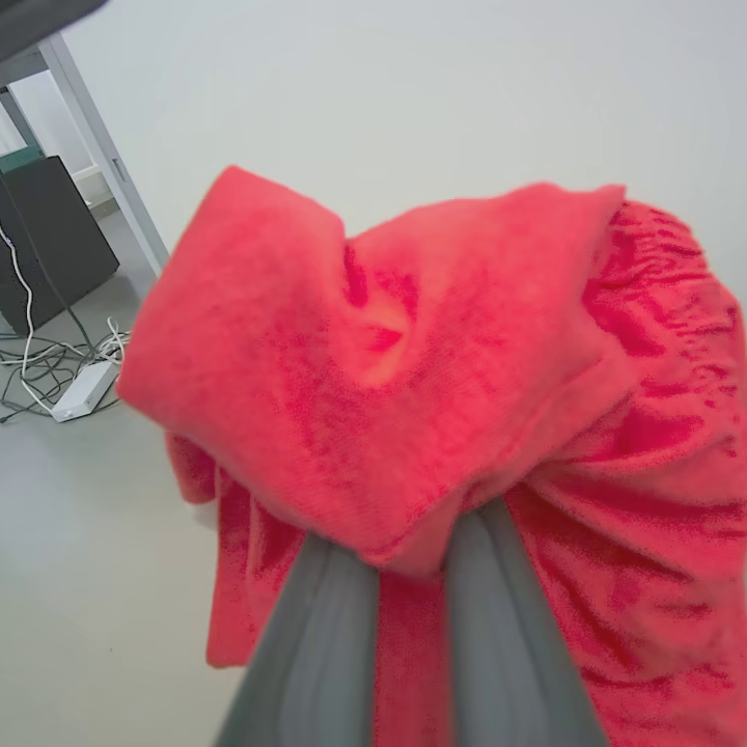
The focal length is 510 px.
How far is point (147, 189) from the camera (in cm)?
75.6
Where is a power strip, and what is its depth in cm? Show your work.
Location: (95, 377)
Edge pixels: (63, 421), (109, 361)
Apparent span = √((109 − 63)² + (421 − 361)²) = 76 px
Actual span ≈ 18.6 cm
Distance from the camera = focal length × actual span / apparent span = 510 × 18.6 / 76 = 124.8 cm
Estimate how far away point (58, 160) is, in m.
1.661
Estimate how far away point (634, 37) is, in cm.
47.7
